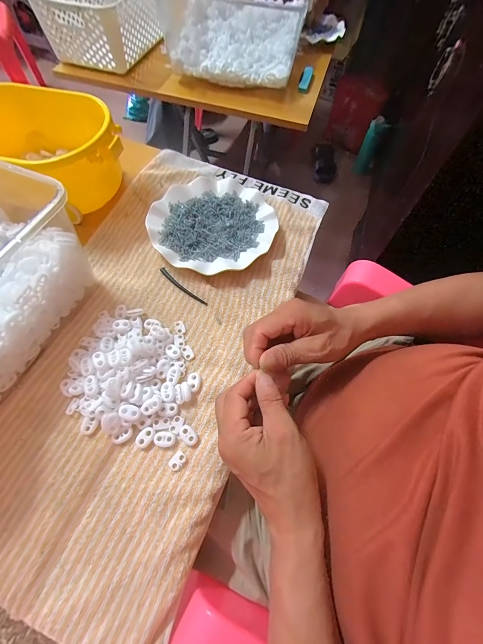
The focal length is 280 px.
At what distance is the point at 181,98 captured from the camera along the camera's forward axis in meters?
0.618

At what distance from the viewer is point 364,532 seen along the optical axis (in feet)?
0.693

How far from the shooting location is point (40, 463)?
0.291 meters

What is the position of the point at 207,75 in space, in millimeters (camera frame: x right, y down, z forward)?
(-75, -540, 617)

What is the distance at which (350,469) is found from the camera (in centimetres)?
23.8

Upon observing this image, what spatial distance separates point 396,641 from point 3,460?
36.7 cm

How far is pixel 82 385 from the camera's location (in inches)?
12.38

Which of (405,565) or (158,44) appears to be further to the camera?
(158,44)

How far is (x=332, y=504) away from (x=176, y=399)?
0.182 m

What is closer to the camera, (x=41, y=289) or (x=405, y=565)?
(x=405, y=565)

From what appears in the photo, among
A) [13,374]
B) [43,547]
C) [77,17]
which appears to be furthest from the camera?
[77,17]

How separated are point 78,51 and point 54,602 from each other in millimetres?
949

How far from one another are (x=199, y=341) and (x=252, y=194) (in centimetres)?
25.4

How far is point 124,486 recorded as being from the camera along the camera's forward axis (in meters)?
0.285

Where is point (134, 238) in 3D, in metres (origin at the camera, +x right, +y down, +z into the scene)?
(-0.159, -0.125, 0.420)

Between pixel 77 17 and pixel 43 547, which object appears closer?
pixel 43 547

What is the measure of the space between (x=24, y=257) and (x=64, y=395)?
15.8 cm

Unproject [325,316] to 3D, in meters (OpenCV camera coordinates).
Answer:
(0.081, -0.006, 0.274)

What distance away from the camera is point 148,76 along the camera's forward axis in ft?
2.059

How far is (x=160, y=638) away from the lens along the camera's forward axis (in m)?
0.243

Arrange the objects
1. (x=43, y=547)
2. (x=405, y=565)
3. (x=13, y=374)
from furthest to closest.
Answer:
(x=13, y=374) > (x=43, y=547) > (x=405, y=565)

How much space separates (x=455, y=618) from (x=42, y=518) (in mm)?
331

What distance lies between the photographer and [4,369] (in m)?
0.292
